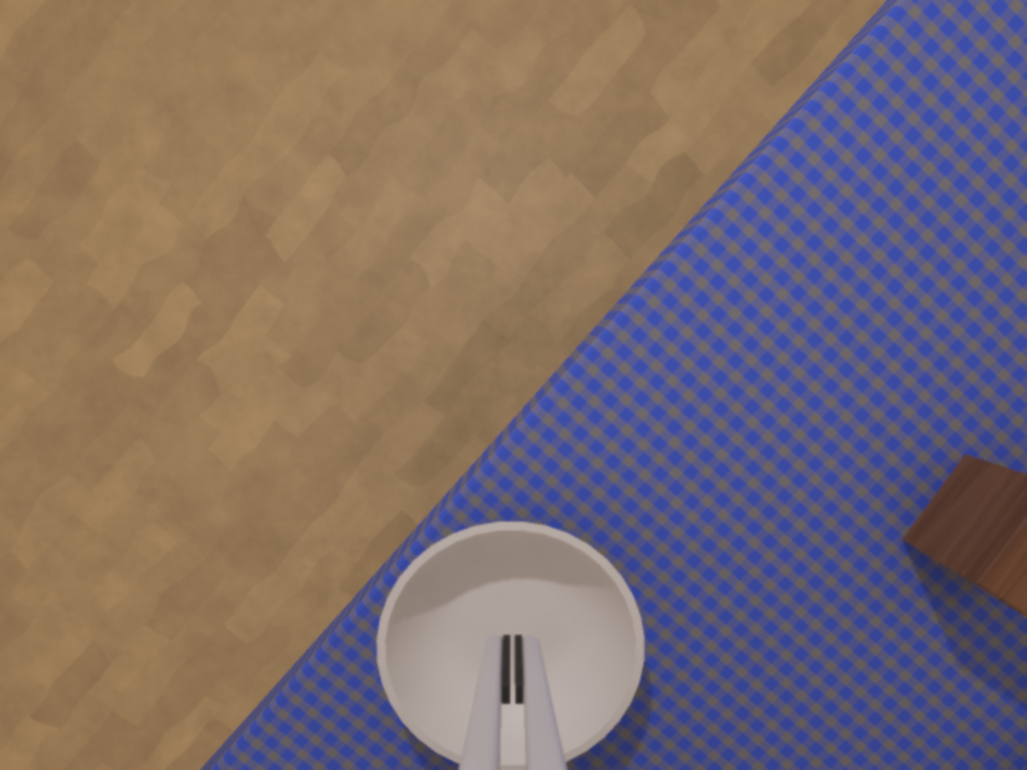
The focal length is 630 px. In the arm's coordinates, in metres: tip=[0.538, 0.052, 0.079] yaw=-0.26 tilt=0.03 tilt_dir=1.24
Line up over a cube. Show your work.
Cube: at (979, 529)
Where the gripper would land: (511, 544)
Offset right in the image ~ 0.161 m
Offset up in the image ~ 0.012 m
Image right, in the arm's axes = (cos(yaw), sin(yaw)) = (cos(-0.26), sin(-0.26)) = (0.966, -0.257)
Image up, in the arm's axes = (-sin(yaw), cos(yaw)) = (0.257, 0.966)
Move = offset right * image right + offset up * image up = 0.161 * (0.966, -0.257) + 0.012 * (0.257, 0.966) = (0.159, -0.030) m
Goal = tip + move = (0.538, 0.052) + (0.159, -0.030) = (0.697, 0.022) m
Distance to move = sqrt(0.159**2 + (-0.030)**2) = 0.162 m
Lined up already (within 0.02 m)? 0.162 >= 0.02, so no
